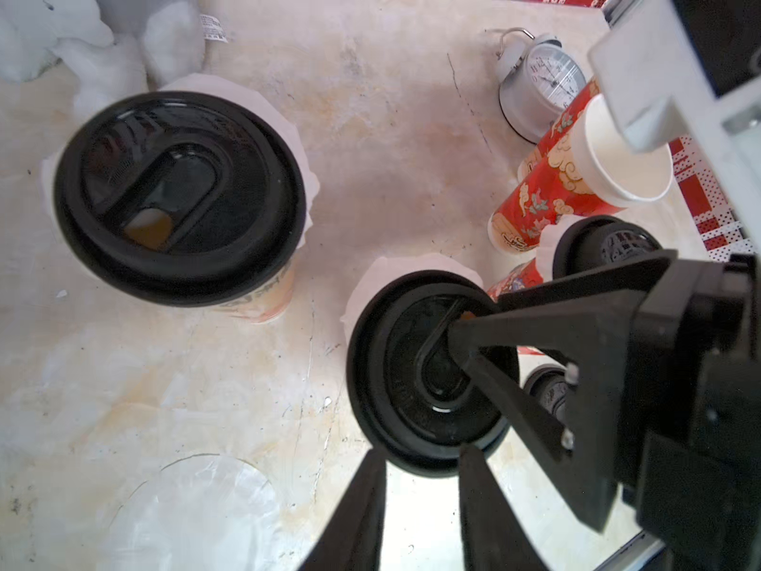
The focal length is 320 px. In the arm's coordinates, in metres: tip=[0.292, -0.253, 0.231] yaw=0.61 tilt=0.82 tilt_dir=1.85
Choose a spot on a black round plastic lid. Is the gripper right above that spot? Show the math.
Black round plastic lid: at (394, 376)
Going straight down, the gripper lands at: (389, 442)
Gap right in the image ≈ 0.001 m
Gap up in the image ≈ 0.025 m
Image right, in the arm's axes = (cos(yaw), sin(yaw)) = (cos(0.61), sin(0.61)) = (0.820, 0.573)
Image up, in the arm's axes = (-sin(yaw), cos(yaw)) = (-0.573, 0.820)
Move = gap right × image right + gap up × image up = 0.001 × (0.820, 0.573) + 0.025 × (-0.573, 0.820) = (-0.014, 0.021) m
Target = tip + move = (0.292, -0.253) + (-0.014, 0.021) = (0.278, -0.232) m
Distance to move = √((-0.014)² + 0.021²) = 0.025 m
Lined up (within 0.02 m)? 0.025 ≥ 0.02, so no
